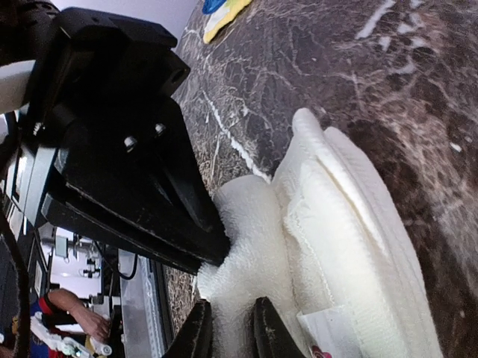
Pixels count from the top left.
is the white towel located at (x=331, y=219) left of the jaws
Write 1 for yes and 0 for no.
0

In image terms, is the label located at (x=331, y=338) left of the end effector? Write 1 for yes and 0 for no.
0

up or down in the cam view to aim at the white towel located at (x=331, y=219)
up

